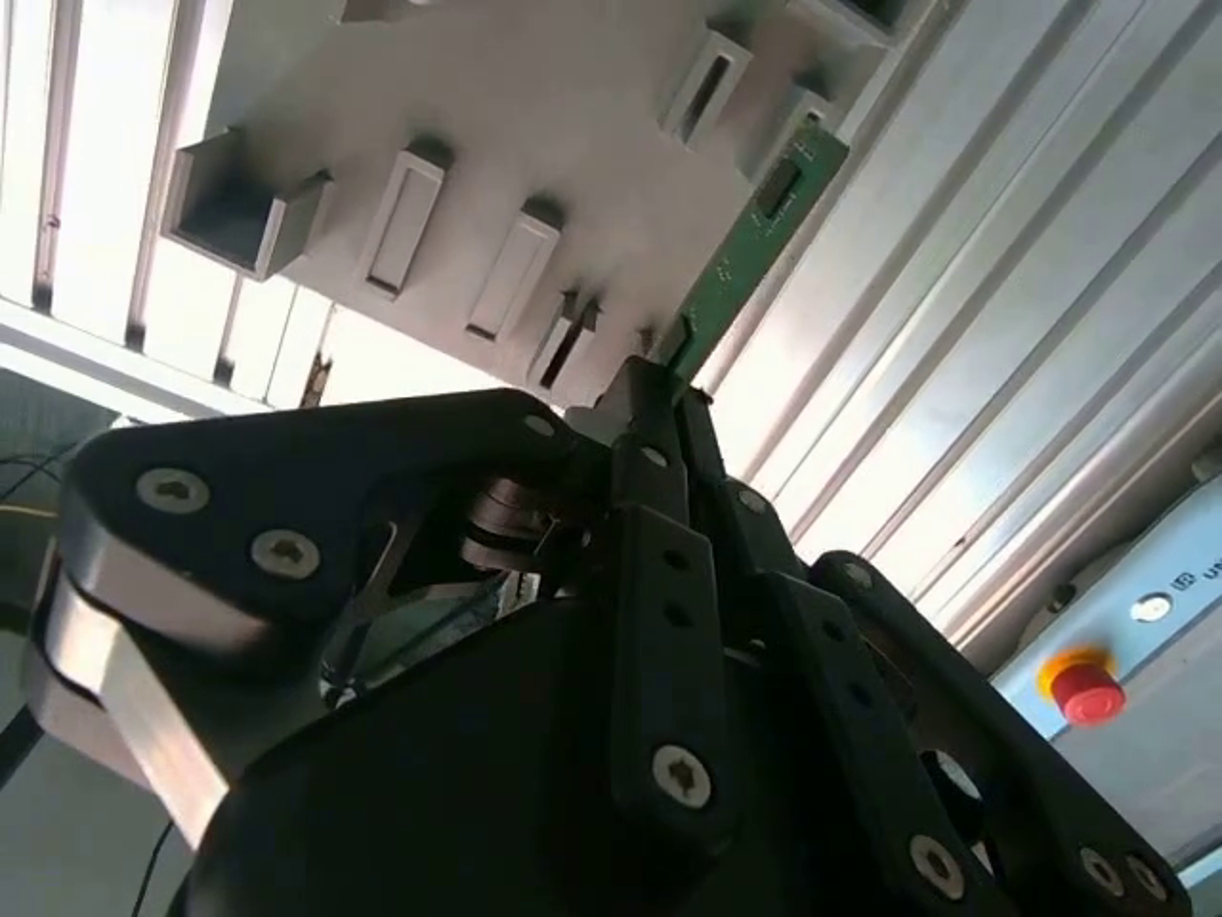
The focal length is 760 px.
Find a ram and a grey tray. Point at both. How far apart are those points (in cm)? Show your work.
Ram: at (749, 243), depth: about 15.6 cm
Grey tray: at (476, 117), depth: about 27.5 cm
Difference in the image plane: about 11.1 cm
Depth difference = 27.5 - 15.6 = 11.9 cm
Straight-line distance = sqrt(difference in the image plane^2 + depth difference^2) = sqrt(11.1^2 + 11.9^2) = 16.3 cm
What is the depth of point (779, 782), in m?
0.08
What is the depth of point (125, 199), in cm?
30.2
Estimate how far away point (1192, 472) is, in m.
0.35
